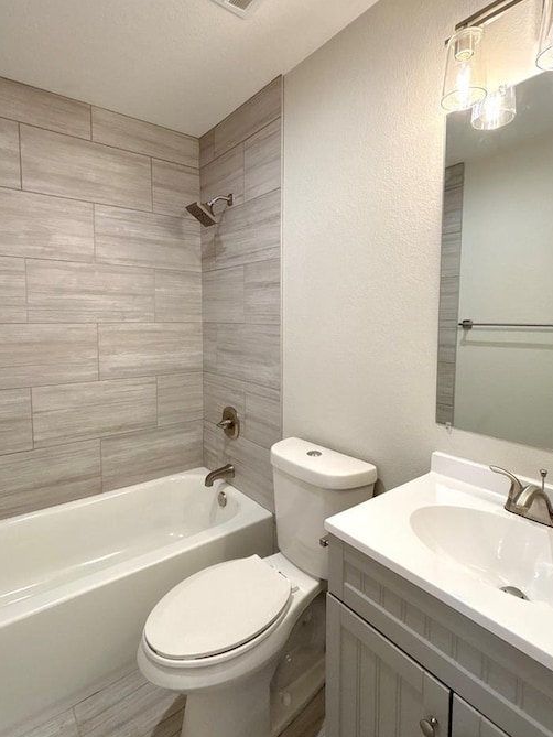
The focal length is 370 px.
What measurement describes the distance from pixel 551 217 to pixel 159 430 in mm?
2109

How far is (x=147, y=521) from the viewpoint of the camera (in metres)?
2.24

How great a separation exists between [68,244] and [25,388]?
2.47 ft

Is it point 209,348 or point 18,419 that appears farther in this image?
point 209,348

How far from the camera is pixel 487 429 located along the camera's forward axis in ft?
3.51

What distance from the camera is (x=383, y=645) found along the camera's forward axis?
2.82 ft

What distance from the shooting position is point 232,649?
3.71 ft

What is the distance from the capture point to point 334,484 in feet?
4.24

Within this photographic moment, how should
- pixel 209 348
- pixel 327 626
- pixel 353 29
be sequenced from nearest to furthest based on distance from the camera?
pixel 327 626 < pixel 353 29 < pixel 209 348

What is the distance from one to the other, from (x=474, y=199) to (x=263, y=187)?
1.05 metres

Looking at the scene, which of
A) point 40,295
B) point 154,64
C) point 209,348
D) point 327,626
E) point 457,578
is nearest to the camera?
point 457,578

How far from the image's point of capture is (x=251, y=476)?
6.79 feet

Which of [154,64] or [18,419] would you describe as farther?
[18,419]

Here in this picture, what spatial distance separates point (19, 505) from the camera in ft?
6.27

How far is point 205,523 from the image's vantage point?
2294 mm

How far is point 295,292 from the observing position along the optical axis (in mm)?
1662

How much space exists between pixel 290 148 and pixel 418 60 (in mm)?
632

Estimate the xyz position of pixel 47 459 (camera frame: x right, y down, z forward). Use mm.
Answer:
(-1165, 457, 1953)

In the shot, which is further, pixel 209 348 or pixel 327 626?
pixel 209 348

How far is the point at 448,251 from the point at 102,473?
2028 millimetres

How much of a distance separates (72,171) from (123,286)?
62cm

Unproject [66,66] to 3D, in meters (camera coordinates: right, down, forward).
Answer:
(-0.92, -1.33, 1.56)

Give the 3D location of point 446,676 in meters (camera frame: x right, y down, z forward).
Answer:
(0.32, 0.58, 0.74)
